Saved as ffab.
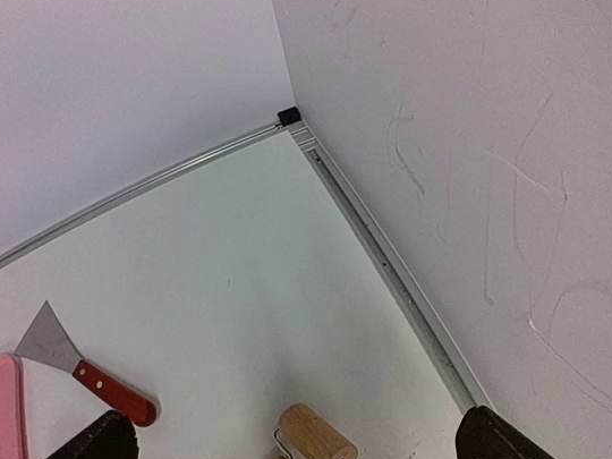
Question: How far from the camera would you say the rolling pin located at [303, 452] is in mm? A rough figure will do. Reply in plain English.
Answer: It's about 240 mm away.

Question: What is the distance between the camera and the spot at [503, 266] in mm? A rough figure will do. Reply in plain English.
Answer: Around 211 mm.

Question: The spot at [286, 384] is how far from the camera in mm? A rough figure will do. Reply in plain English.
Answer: Roughly 307 mm.

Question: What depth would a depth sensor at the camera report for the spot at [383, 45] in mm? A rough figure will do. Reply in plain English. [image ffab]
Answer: That's 241 mm.

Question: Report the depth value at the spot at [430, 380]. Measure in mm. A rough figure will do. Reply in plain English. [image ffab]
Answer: I'd say 287 mm.

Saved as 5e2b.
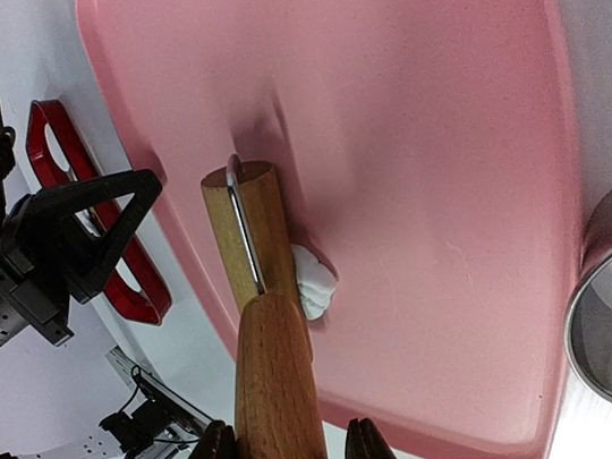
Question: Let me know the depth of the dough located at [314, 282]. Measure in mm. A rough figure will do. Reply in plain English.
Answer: Roughly 167 mm from the viewpoint.

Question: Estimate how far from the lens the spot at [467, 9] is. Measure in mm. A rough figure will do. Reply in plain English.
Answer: About 86 mm from the camera.

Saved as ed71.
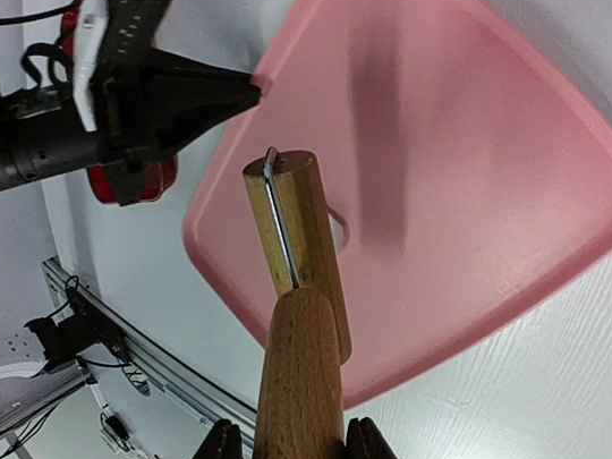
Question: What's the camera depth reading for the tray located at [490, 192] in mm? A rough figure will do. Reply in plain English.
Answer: The tray located at [490, 192] sits about 195 mm away.

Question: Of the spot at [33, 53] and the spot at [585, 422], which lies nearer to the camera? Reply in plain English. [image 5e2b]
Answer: The spot at [585, 422] is in front.

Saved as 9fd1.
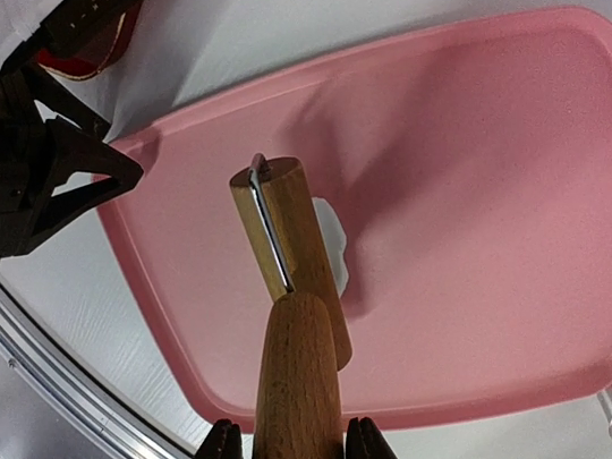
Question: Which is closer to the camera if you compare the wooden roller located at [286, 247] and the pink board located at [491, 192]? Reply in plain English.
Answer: I'd say the wooden roller.

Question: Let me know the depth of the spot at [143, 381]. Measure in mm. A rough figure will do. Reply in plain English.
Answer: That's 289 mm.

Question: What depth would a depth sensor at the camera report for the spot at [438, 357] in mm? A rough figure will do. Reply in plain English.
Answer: Estimated at 214 mm.

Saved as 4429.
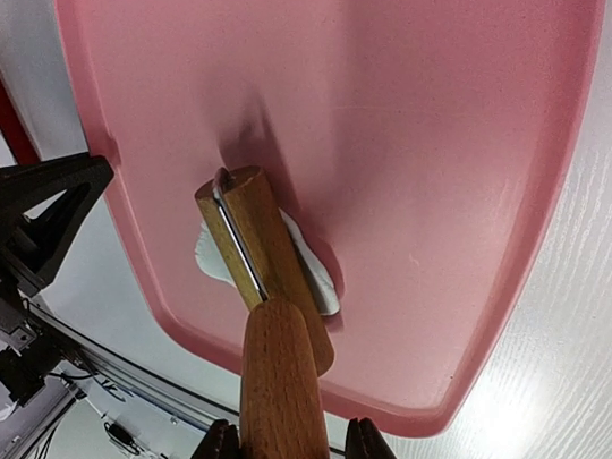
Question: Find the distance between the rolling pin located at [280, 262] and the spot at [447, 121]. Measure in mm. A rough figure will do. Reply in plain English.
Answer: About 82 mm, straight-line.

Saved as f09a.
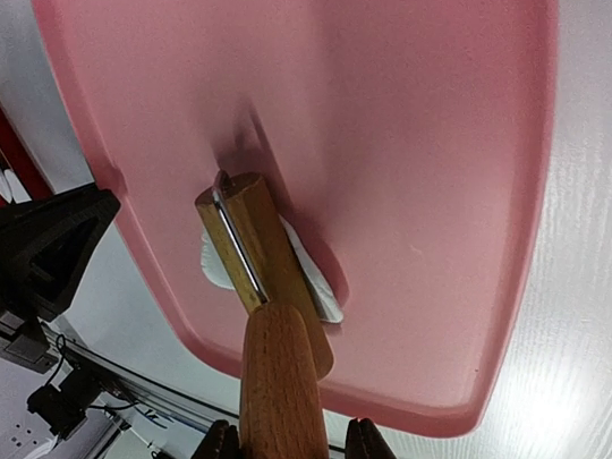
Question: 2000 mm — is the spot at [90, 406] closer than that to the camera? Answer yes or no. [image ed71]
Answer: yes

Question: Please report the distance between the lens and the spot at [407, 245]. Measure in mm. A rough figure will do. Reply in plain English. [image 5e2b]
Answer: It's about 139 mm away.

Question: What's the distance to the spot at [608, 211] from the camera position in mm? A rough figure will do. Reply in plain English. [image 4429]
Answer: Approximately 106 mm.

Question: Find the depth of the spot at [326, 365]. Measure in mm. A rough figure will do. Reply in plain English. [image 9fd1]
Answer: It's about 110 mm away.

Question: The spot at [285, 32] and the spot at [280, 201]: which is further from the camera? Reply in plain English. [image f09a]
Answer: The spot at [280, 201] is farther.

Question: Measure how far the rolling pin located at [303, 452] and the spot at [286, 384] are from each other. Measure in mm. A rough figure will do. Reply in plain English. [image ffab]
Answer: Straight line: 73 mm.

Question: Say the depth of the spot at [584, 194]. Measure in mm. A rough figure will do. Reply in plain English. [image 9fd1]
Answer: It's 164 mm away.

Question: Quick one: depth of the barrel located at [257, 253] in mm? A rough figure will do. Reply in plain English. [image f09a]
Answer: About 149 mm from the camera.

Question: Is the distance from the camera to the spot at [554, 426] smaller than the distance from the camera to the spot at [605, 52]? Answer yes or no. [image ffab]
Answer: no

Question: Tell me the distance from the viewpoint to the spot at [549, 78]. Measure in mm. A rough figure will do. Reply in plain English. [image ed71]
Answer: Roughly 156 mm from the viewpoint.

